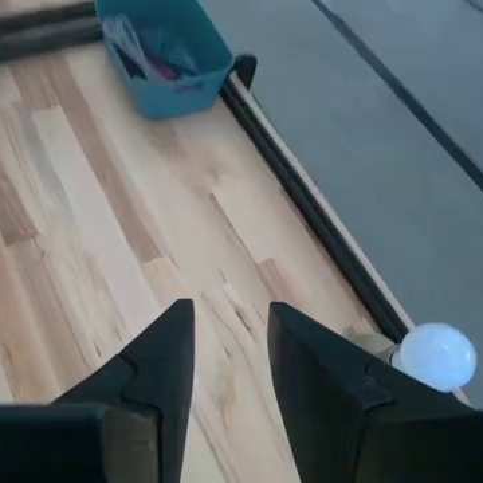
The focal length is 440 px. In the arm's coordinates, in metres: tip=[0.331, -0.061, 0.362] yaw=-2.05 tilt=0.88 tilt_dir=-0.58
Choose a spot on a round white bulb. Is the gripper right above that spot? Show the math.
Round white bulb: pixel (435, 356)
Where the gripper would land: (152, 446)
Offset right in the image: about 0.230 m
Offset up in the image: about 0.063 m
Image right, in the arm's axes = (cos(yaw), sin(yaw)) = (cos(-2.05), sin(-2.05)) = (-0.461, -0.887)
Image up, in the arm's axes = (-sin(yaw), cos(yaw)) = (0.887, -0.461)
Move = offset right * image right + offset up * image up = 0.230 * (-0.461, -0.887) + 0.063 * (0.887, -0.461) = (-0.050, -0.233) m
New position = tip + move = (0.331, -0.061) + (-0.050, -0.233) = (0.281, -0.294) m
Distance to move = sqrt((-0.050)^2 + (-0.233)^2) = 0.238 m
Lined up (within 0.02 m)? 0.238 >= 0.02, so no
